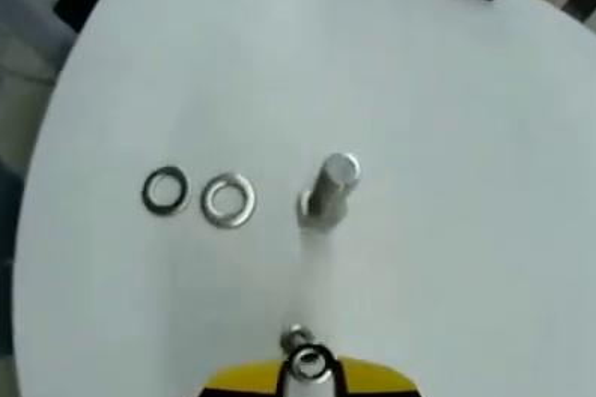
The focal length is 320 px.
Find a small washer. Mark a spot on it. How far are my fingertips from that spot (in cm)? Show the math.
Where the fingertips would meet: at (308, 367), depth ≈ 12.5 cm
Small washer: at (223, 181), depth ≈ 20.2 cm
Ahead = object depth − fingertip depth = 20.2 − 12.5 = 7.7 cm
Right of the fingertips ≈ -5.3 cm
Down from the fingertips ≈ -8.8 cm
Distance = √(ahead² + right² + down²) = √(7.7² + (-5.3)² + (-8.8)²) = 12.8 cm
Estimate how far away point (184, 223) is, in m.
0.194
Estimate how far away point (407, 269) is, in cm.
19.9
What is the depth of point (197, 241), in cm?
19.2
